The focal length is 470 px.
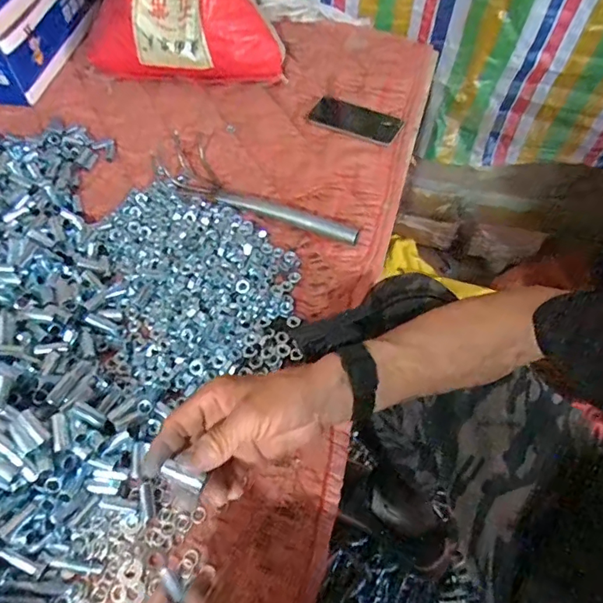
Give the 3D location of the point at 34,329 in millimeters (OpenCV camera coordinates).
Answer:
(-286, 30, 500)

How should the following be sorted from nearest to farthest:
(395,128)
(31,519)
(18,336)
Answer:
(31,519) → (18,336) → (395,128)

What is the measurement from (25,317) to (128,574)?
281mm

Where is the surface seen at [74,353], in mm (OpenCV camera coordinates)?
(-250, 57, 514)

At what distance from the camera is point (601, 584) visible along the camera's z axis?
0.46m

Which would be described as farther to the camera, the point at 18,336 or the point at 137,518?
the point at 18,336

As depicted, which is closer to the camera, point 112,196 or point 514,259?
point 112,196

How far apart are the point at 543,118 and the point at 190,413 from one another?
99.3 cm

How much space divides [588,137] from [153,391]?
1027mm

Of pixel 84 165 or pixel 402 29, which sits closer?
pixel 84 165

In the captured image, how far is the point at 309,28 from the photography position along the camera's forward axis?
2.927 ft

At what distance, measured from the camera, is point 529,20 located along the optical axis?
2.634ft

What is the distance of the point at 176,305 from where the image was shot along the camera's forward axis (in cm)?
55.5

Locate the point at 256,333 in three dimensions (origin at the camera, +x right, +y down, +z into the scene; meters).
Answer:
(-0.053, 0.037, 0.544)

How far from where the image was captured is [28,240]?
56.5 centimetres

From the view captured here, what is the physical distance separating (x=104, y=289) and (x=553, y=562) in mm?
575

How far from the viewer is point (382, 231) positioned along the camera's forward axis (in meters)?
0.66

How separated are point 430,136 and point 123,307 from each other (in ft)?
2.59

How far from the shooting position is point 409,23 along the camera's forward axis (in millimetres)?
893

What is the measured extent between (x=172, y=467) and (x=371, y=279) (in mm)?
362

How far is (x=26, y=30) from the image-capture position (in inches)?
27.94

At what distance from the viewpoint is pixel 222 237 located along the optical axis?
23.88 inches

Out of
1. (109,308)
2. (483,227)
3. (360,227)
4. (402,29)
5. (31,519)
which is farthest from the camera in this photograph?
(483,227)
